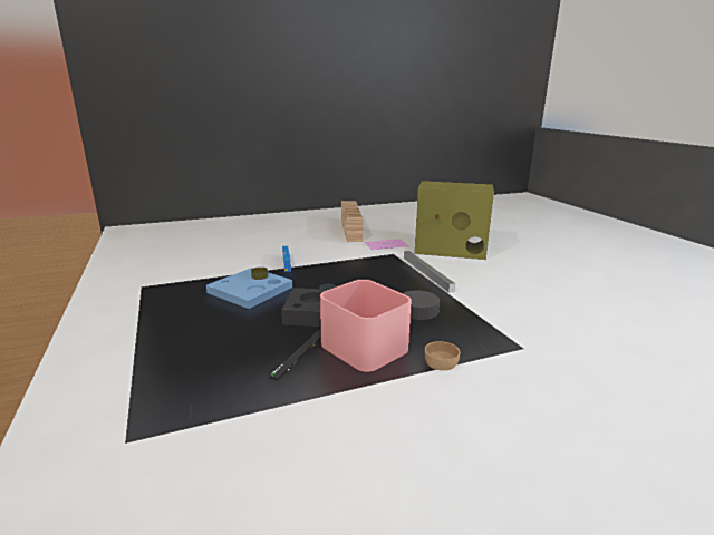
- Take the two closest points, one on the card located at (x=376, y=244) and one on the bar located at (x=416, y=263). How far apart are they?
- 2.6 inches
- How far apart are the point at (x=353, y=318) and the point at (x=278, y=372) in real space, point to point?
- 4.3 inches
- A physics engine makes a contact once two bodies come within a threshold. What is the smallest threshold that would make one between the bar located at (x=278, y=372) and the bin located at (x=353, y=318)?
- 0.2 inches
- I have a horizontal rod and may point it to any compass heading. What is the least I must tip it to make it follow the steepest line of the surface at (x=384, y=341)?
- 90 deg
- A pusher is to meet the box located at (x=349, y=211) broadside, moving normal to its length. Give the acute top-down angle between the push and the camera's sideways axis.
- 6 deg
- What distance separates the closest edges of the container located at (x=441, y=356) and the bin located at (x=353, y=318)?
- 1.0 inches
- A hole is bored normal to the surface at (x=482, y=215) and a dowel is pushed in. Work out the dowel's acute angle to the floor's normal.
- 90 deg
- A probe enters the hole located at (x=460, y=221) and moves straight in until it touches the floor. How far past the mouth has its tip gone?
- 0.4 inches
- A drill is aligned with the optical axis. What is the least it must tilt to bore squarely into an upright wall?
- 22 deg
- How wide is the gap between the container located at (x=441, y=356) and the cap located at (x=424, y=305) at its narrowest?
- 3.5 inches
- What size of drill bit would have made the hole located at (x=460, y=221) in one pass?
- 1.4 inches
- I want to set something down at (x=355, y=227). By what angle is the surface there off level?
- 90 deg
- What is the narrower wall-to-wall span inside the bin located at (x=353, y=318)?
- 3.2 inches
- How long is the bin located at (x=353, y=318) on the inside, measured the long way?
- 3.6 inches
